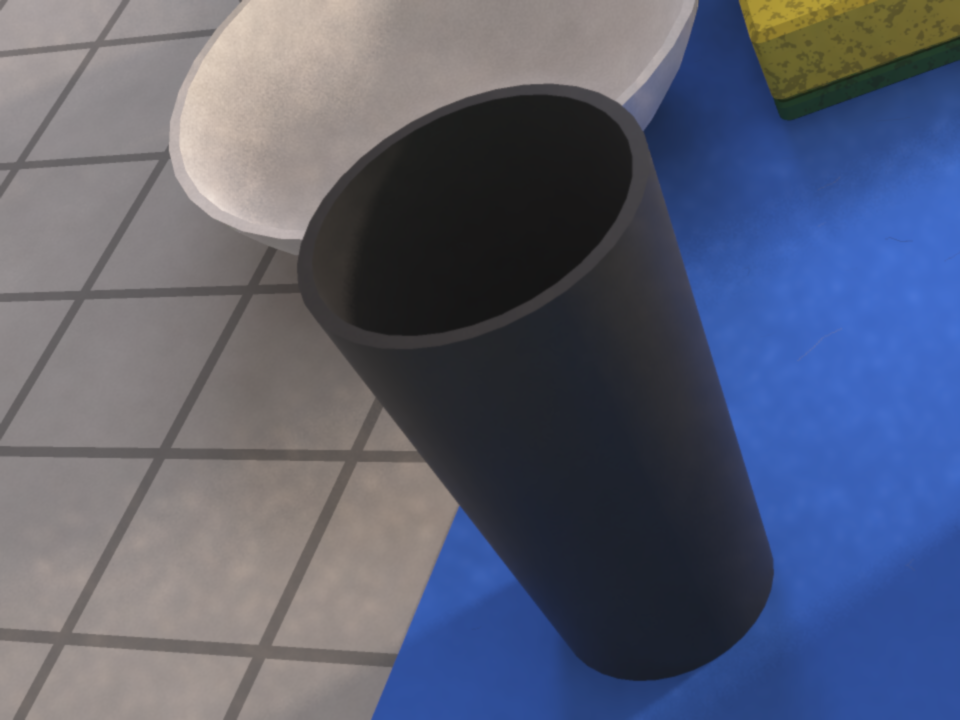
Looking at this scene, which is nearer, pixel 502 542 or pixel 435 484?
pixel 502 542

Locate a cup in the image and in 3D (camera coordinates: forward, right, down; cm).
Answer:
(558, 380), at (37.5, 1.3, 0.3)

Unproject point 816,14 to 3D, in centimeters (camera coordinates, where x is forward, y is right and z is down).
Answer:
(52.9, 8.1, -8.3)

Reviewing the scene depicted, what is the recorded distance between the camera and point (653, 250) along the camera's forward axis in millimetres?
379

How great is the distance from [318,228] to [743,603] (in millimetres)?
115

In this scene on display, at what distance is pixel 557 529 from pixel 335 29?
0.824ft

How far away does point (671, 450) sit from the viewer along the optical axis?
0.400 metres

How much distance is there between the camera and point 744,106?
0.560 metres

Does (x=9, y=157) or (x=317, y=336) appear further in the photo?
(x=9, y=157)

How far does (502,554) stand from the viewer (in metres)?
0.424

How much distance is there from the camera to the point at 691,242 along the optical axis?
532 millimetres

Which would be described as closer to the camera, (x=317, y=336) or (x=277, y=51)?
(x=317, y=336)

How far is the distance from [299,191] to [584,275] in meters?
0.235

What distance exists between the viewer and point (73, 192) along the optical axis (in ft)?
2.146

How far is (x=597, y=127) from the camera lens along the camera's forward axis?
40.0cm

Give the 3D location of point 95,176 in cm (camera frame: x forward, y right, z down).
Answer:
(65.6, -11.4, -5.5)

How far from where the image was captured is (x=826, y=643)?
0.433m

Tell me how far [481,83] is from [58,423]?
0.482 feet
